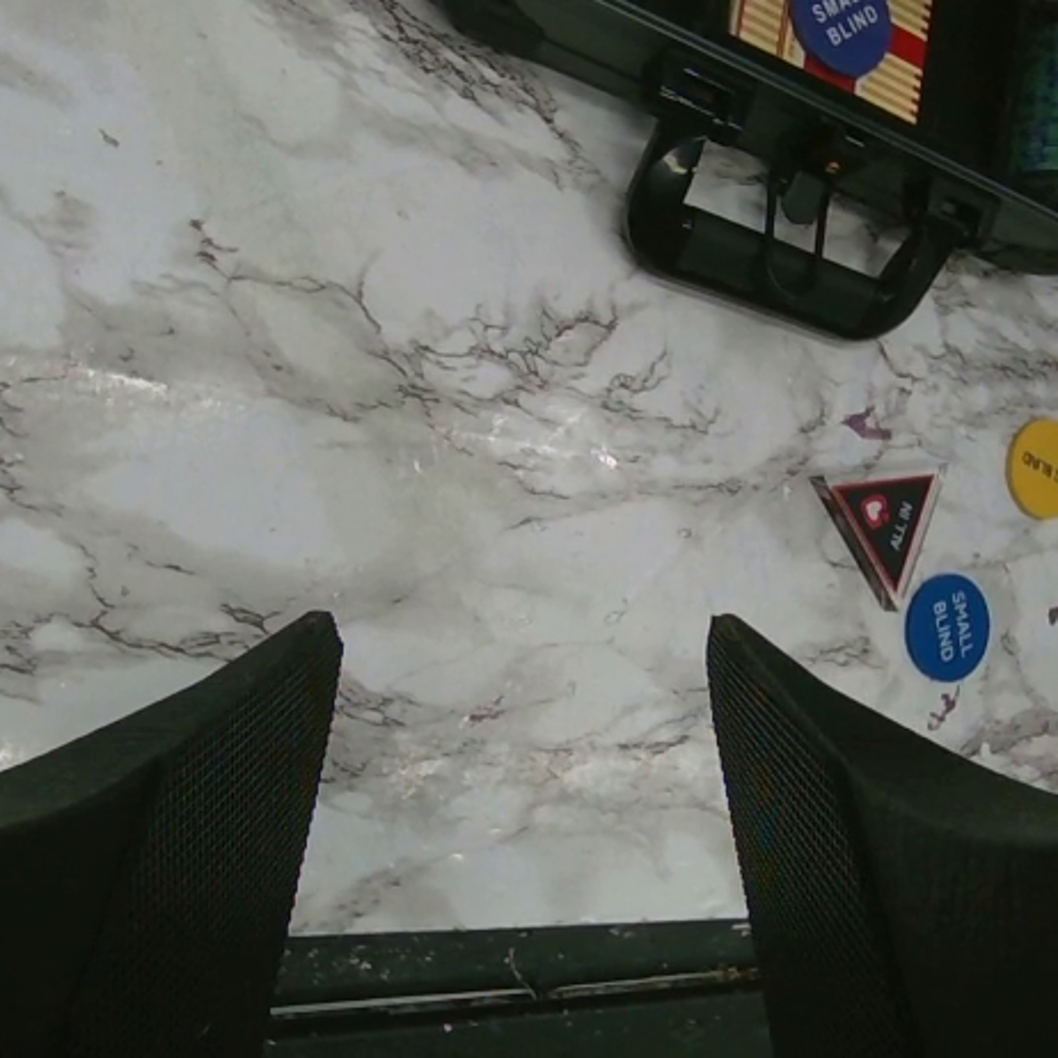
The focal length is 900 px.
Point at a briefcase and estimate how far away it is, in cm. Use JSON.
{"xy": [770, 85], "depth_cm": 30.4}
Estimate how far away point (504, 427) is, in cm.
31.9
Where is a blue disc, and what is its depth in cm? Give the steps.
Location: (949, 621)
Opposite edges: (946, 575), (946, 681)
Size in pixels = 681 − 575 = 106 px
Physical size ≈ 4.7 cm
Distance = focal length × physical size / size in pixels = 900 × 4.7 / 106 = 39.9 cm
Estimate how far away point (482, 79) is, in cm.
31.6
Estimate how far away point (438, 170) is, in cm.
30.9
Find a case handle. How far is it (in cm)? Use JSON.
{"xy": [683, 243], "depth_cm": 32.8}
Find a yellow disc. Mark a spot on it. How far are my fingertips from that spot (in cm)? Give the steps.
Where the fingertips would meet: at (520, 633), depth ≈ 14.9 cm
Yellow disc: at (1045, 463), depth ≈ 42.9 cm
Forward = object depth − fingertip depth = 42.9 − 14.9 = 28.0 cm
Right of the fingertips ≈ 23.9 cm
Down from the fingertips ≈ -4.6 cm
Straight-line distance = √(forward² + right² + down²) = √(28.0² + 23.9² + (-4.6)²) = 37.1 cm
